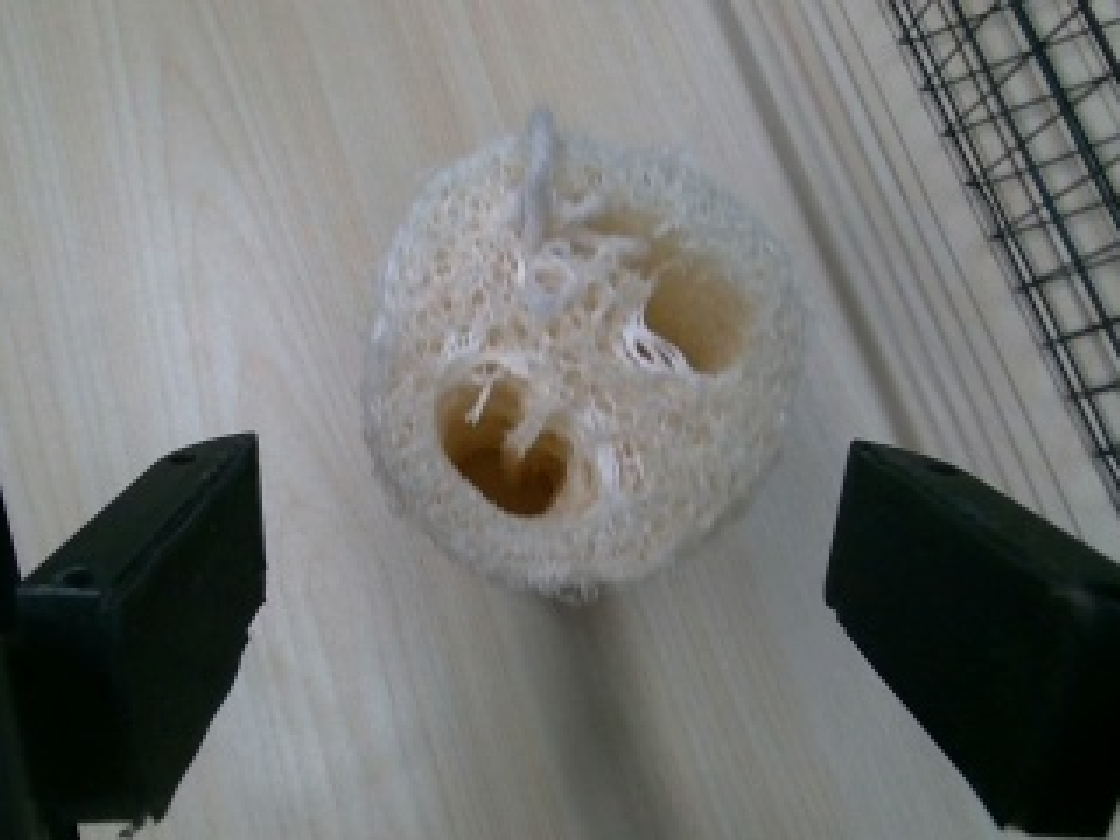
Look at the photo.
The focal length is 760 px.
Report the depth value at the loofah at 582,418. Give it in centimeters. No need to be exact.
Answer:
roughly 10 cm
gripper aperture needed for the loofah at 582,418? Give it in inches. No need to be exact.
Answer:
roughly 2 in
